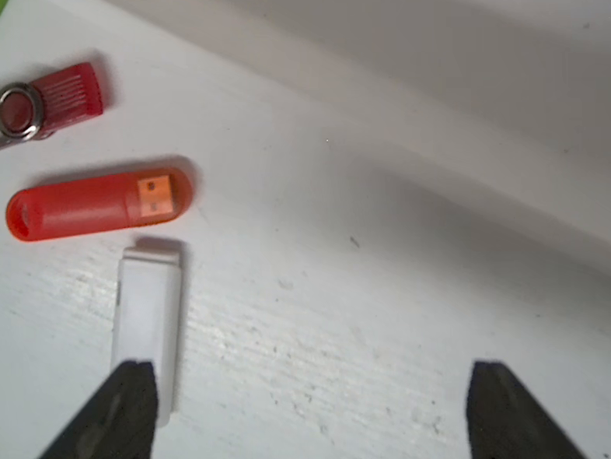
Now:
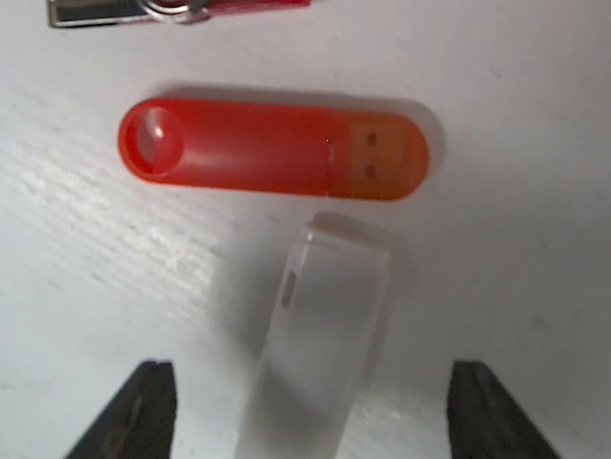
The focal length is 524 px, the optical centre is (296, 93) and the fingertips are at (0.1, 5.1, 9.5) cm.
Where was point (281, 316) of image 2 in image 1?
[119, 311]
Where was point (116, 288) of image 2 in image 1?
[26, 317]
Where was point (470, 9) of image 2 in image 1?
[200, 92]
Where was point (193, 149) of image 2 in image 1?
[50, 215]
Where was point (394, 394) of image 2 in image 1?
[204, 350]
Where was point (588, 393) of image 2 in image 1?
[323, 323]
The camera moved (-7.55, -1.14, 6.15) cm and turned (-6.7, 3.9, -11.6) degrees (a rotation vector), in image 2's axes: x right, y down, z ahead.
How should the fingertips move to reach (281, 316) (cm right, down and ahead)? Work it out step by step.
Match in image 1: (119, 311)
Lens distortion: small
With the camera's turn undone = (119, 311) rotated by (6.7, -3.9, 11.6) degrees = (52, 205)
Shift in x = 52 - 281 = -229 px
Pixels from centre = 52 - 296 = -244 px
Depth = (focal length × move right - pixels from centre × move ahead) / shift = (524 × (-7.55) - (-244) × 6.15) / (-229) = (-3956.2 - (-1500.6)) / (-229) = -2455.6 / (-229) = 10.7 cm
Right of the camera ≈ -0.3 cm
Down from the camera ≈ 4.3 cm
Offset = (right, down, depth) - fingertips = (-0.3, 4.3, 10.7) - (0.1, 5.1, 9.5) = (-0.4, -0.8, 1.2) cm
Between the fingers? maybe
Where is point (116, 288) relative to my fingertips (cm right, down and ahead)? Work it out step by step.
Match in image 1: (26, 317)
Lens distortion: small
With the camera's turn undone = (26, 317) rotated by (6.7, -3.9, 11.6) degrees = (-44, 194)
Shift in x = -44 - 116 = -160 px
Pixels from centre = -44 - 296 = -340 px
Depth = (focal length × move right - pixels from centre × move ahead) / shift = (524 × (-7.55) - (-340) × 6.15) / (-160) = (-3956.2 - (-2091)) / (-160) = -1865.2 / (-160) = 11.7 cm
Right of the camera ≈ -4.0 cm
Down from the camera ≈ 4.1 cm
Offset = (right, down, depth) - fingertips = (-4.0, 4.1, 11.7) - (0.1, 5.1, 9.5) = (-4.1, -1.0, 2.2) cm
Between the fingers? no
